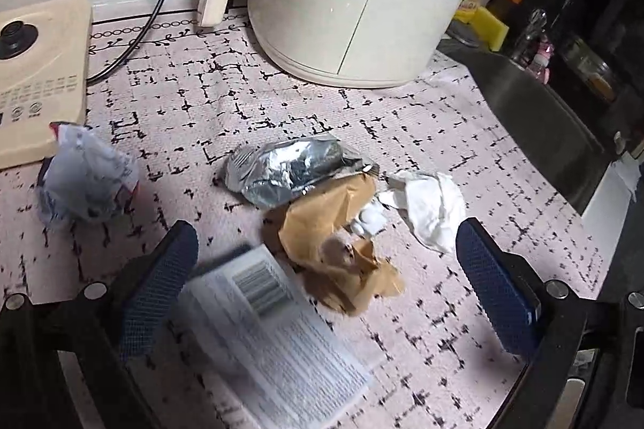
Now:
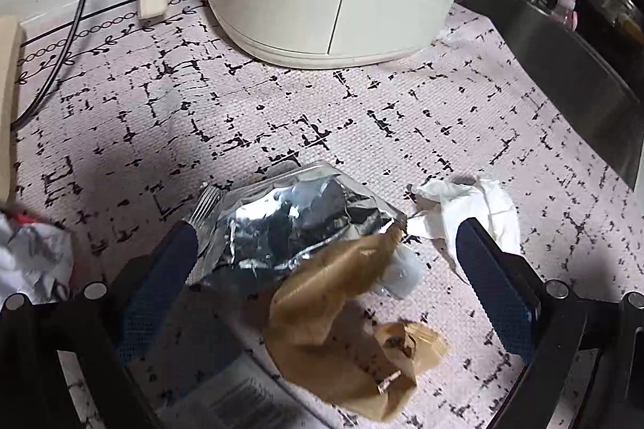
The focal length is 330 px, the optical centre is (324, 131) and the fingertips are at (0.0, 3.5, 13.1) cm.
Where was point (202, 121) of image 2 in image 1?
[243, 105]
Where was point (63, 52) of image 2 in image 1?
[134, 38]
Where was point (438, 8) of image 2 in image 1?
[422, 54]
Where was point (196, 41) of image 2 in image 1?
[240, 51]
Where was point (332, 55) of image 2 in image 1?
[340, 76]
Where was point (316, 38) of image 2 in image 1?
[330, 62]
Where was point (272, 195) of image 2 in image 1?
[294, 147]
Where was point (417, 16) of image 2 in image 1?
[406, 57]
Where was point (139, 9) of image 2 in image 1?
[199, 19]
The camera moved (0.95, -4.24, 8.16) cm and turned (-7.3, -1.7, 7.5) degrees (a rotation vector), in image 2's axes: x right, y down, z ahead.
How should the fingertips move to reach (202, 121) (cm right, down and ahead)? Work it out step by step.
Same point in image 1: (243, 105)
Lens distortion: small
Without the rotation = (243, 105) rotated by (7.3, 1.7, -7.5) degrees = (247, 73)
Shift in y = 73 - 121 = -48 px
Pixels from centre = 73 - 131 = -58 px
Depth = (focal length * move down - pixels from centre * move ahead) / shift = (330 * (-4.24) - (-58) * 8.16) / (-48) = (-1399.2 - (-473.28)) / (-48) = -925.92 / (-48) = 19.3 cm
Right of the camera: about -7.5 cm
Down from the camera: about -0.6 cm
Offset = (right, down, depth) - fingertips = (-7.5, -0.6, 19.3) - (0.0, 3.5, 13.1) = (-7.5, -4.1, 6.2) cm
Would the fingertips close on that exact spot? no
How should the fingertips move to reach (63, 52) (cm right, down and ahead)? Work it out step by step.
Same point in image 1: (134, 38)
Lens distortion: too large to triangulate
Estimated depth: about 17.4 cm
Right of the camera: about -18.5 cm
Down from the camera: about -5.6 cm
Offset = (right, down, depth) - fingertips = (-18.5, -5.6, 17.4) - (0.0, 3.5, 13.1) = (-18.5, -9.1, 4.3) cm
Would the fingertips close on that exact spot? no
